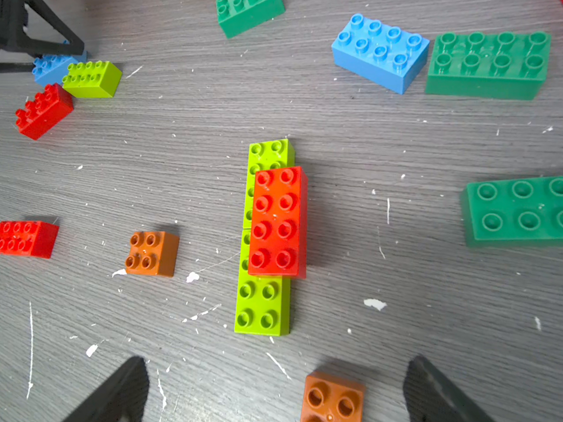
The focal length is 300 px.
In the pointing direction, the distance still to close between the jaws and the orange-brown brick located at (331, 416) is 3.1 cm.
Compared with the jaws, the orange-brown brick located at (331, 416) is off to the right.
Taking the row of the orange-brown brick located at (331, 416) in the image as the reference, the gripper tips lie above it.
